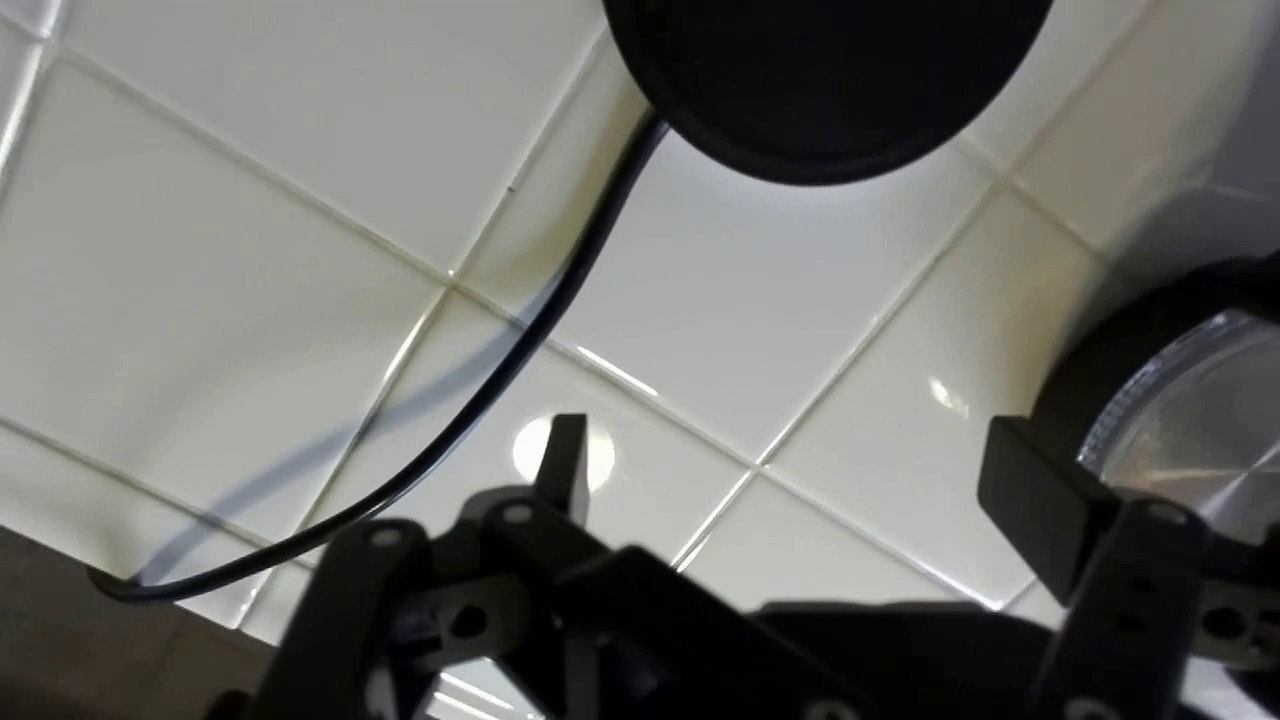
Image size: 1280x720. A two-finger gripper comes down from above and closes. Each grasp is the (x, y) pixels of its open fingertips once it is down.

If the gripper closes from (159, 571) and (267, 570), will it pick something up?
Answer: No

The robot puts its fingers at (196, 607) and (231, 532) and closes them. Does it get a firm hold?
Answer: No

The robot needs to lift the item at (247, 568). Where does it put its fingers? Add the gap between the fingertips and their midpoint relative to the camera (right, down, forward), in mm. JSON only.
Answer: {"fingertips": [[208, 539], [243, 592]], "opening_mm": 31, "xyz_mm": [-190, 92, 334]}

